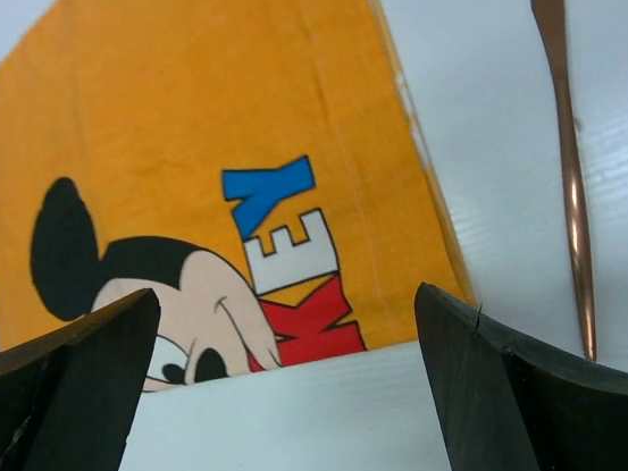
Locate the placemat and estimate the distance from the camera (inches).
(222,132), 13.4 in
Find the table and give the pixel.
(300,427)
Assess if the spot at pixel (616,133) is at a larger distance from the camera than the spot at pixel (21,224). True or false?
false
